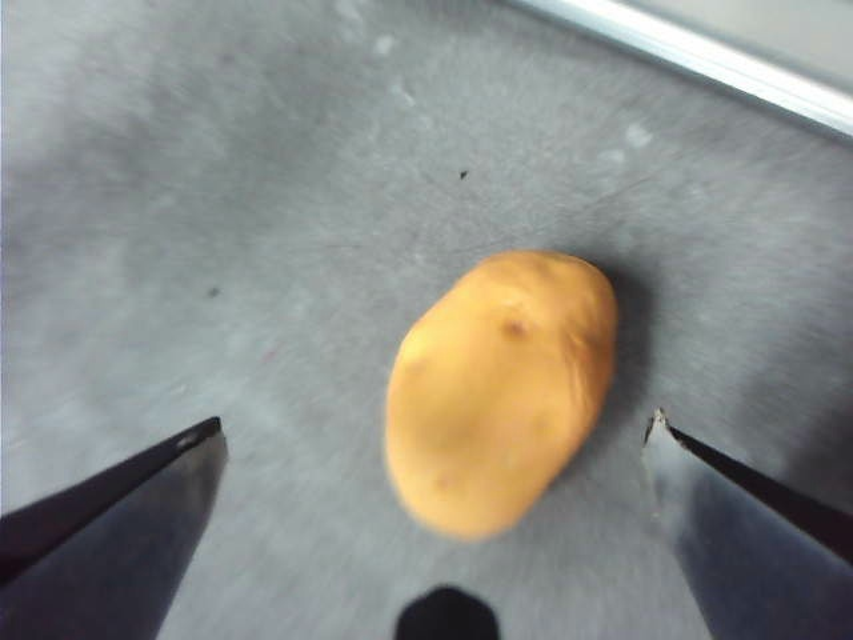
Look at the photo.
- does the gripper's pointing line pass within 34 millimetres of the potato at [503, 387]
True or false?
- True
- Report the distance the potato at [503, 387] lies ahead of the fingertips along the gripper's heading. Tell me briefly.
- Looking down the gripper's axis, the fingertips are behind the potato at [503, 387] by 0.034 metres.
